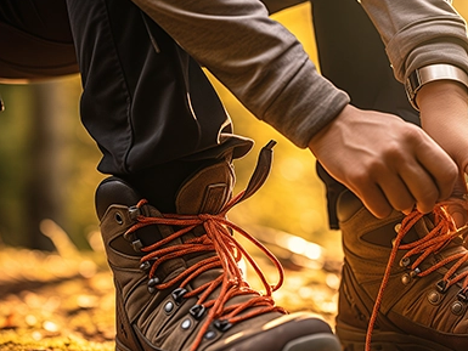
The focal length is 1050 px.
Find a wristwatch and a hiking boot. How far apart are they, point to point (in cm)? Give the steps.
Wristwatch: at (434, 77), depth: about 105.0 cm
Hiking boot: at (455, 305), depth: about 112.2 cm
Difference in the image plane: about 23.7 cm
Depth difference = 112.2 - 105.0 = 7.2 cm
Distance = sqrt(difference in the image plane^2 + depth difference^2) = sqrt(23.7^2 + 7.2^2) = 24.8 cm
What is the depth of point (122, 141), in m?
1.031
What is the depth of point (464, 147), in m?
1.017
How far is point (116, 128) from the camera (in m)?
1.038
